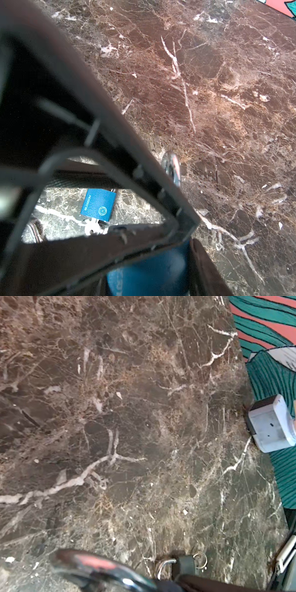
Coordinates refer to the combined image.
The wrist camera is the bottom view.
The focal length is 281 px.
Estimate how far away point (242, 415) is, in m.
0.517
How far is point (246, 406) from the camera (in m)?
0.535
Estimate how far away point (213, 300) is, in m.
0.483
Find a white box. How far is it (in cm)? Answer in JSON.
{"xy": [272, 424], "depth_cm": 49.1}
